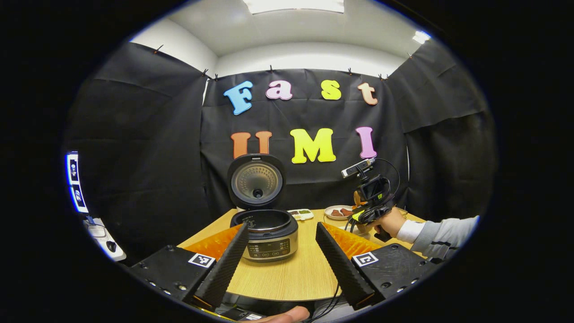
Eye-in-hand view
**Question:** Quick check: how far is the rice cooker located at (267, 236) from the spot at (239, 74)? Roughly is fine.
**Answer:** 1391 mm

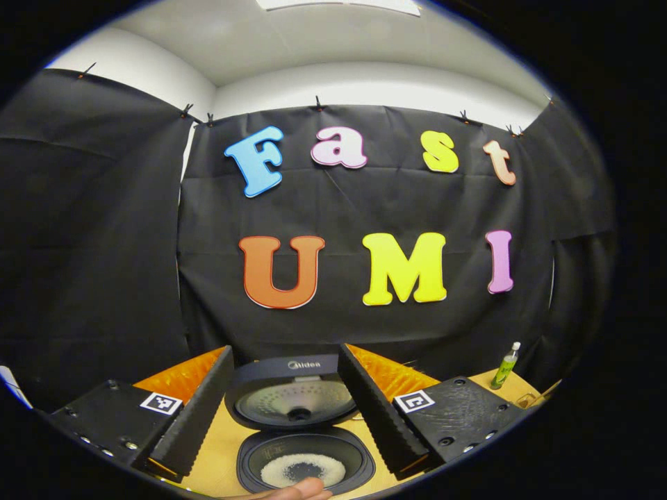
**Question:** Quick check: how far is the spot at (390, 100) from the spot at (442, 306)? Roughly is fine.
**Answer:** 1064 mm

